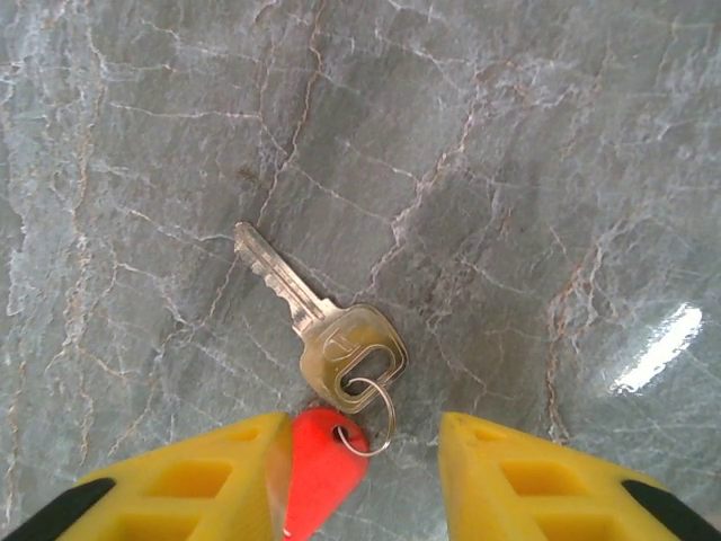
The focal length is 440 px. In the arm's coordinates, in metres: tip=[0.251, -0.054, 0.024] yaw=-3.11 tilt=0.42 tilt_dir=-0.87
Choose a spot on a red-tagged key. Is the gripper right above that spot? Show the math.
Red-tagged key: pixel (327, 470)
Where the gripper would land: (379, 409)
Error right in the image ≈ -0.011 m
Error up in the image ≈ -0.015 m
Image right, in the arm's axes = (cos(yaw), sin(yaw)) = (cos(-3.11), sin(-3.11)) = (-1.000, -0.032)
Image up, in the arm's axes = (-sin(yaw), cos(yaw)) = (0.032, -1.000)
Move = error right × image right + error up × image up = -0.011 × (-1.000, -0.032) + (-0.015) × (0.032, -1.000) = (0.011, 0.015) m
New position = tip + move = (0.251, -0.054) + (0.011, 0.015) = (0.262, -0.039) m
Distance to move = √(0.011² + 0.015²) = 0.019 m
Lined up (within 0.02 m)? 0.019 < 0.02, so yes
